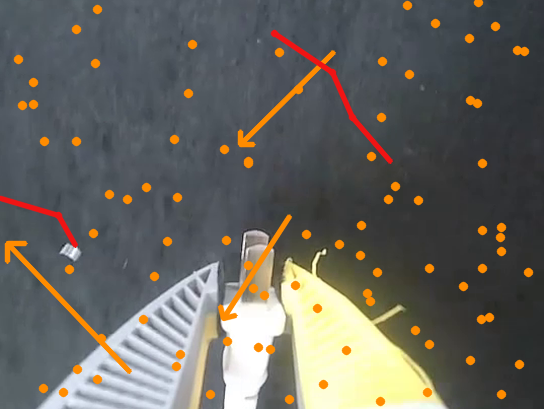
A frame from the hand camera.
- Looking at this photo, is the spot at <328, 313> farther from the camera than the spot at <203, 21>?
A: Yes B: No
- B
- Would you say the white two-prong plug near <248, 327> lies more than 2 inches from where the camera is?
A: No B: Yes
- B
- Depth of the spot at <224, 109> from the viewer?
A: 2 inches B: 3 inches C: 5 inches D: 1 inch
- C
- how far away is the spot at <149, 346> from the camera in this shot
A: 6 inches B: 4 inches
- B
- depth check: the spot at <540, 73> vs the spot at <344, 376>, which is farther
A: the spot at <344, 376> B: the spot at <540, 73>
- B
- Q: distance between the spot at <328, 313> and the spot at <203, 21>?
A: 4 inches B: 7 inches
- A
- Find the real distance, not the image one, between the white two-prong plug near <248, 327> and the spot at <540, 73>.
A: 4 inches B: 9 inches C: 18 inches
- A
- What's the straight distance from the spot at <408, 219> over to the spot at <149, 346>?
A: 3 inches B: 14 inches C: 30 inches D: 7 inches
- A
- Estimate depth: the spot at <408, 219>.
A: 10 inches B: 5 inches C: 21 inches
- B
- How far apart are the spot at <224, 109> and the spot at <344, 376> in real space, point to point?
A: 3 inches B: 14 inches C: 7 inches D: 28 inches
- A
